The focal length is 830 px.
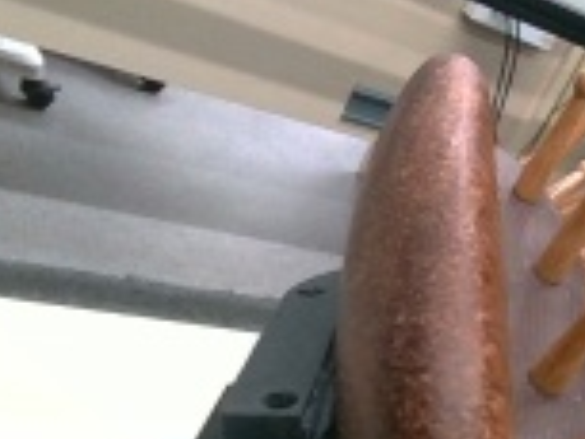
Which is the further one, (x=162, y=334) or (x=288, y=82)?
(x=288, y=82)

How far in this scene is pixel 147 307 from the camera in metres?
1.396

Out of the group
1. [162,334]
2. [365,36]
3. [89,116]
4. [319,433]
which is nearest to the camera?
[319,433]

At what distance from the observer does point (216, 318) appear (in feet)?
4.685

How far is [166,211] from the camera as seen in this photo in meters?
1.662

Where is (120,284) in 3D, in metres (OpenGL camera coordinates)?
(-0.270, -0.108, -1.423)

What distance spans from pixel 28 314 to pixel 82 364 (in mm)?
39

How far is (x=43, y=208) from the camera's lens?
1539 mm

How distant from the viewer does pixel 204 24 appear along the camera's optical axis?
1.324 metres

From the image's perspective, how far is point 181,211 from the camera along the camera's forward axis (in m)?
1.686

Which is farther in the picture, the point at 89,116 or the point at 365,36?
the point at 89,116

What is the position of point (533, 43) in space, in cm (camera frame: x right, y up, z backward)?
(41.7, 30.6, -141.3)

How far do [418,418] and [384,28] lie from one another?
4.438 feet

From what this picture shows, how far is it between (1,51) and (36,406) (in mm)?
1559

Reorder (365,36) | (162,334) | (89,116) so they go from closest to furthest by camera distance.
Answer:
(162,334), (365,36), (89,116)

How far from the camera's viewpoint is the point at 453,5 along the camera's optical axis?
1.362 meters

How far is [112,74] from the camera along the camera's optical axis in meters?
2.103

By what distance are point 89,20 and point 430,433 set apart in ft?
4.262

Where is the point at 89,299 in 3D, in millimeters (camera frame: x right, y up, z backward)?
(-305, -127, -1365)

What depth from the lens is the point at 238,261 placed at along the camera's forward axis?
63.20 inches

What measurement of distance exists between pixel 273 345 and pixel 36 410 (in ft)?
0.802

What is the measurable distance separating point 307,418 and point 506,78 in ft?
4.733
